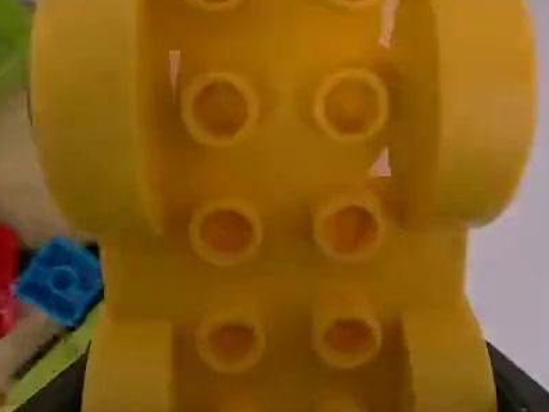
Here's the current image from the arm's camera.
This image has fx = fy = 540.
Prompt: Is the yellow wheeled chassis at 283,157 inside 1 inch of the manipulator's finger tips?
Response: No.

